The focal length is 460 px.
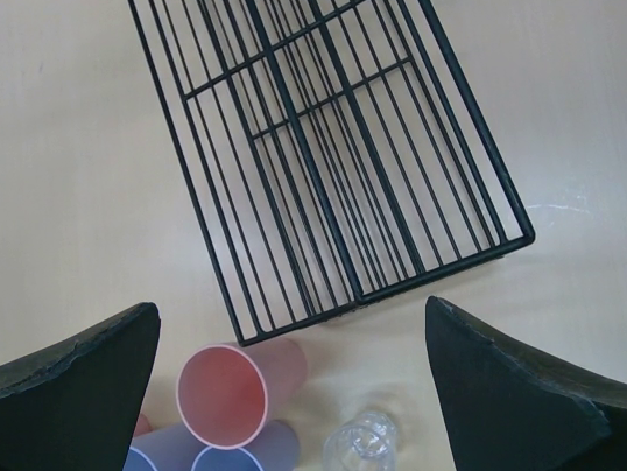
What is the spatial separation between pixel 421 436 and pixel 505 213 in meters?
0.227

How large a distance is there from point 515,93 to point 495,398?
0.407 m

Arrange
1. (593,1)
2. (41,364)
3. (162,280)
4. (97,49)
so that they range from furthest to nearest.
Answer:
(97,49) > (162,280) > (593,1) > (41,364)

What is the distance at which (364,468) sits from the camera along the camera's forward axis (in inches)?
17.83

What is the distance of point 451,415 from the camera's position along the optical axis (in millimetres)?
121

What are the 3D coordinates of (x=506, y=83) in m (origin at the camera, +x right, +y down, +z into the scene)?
(0.181, -0.142, 0.437)

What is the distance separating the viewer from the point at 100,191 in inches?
23.02

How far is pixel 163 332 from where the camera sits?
1.776 feet

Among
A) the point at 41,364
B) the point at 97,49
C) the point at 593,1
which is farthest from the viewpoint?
the point at 97,49

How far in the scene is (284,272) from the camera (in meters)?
0.497

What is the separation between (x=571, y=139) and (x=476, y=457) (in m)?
0.392

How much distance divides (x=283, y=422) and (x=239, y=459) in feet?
0.198

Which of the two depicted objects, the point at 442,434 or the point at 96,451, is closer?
the point at 96,451

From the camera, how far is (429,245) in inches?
17.67

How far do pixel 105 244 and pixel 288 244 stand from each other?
253 millimetres

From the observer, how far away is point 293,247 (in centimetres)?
49.5

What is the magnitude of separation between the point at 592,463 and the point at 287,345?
0.410 meters

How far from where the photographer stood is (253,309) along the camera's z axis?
0.449 metres

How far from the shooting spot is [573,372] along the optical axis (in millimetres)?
86

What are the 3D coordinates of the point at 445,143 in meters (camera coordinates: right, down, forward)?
(0.128, -0.088, 0.450)

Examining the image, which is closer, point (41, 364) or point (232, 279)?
point (41, 364)

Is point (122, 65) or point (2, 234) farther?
point (2, 234)

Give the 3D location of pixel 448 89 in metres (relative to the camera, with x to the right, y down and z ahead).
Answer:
(0.131, -0.142, 0.454)
